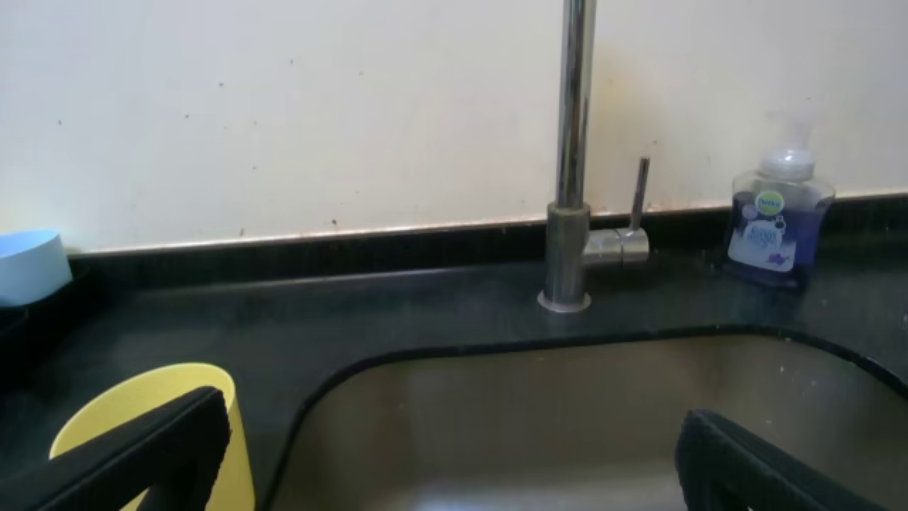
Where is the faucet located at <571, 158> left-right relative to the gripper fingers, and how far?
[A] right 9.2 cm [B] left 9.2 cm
A
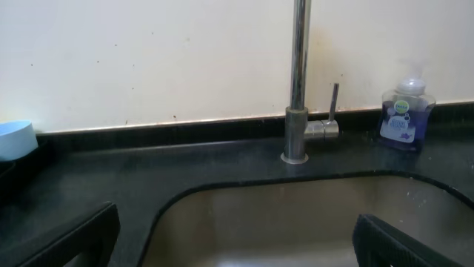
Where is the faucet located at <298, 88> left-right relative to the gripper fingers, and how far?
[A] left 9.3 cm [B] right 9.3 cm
B
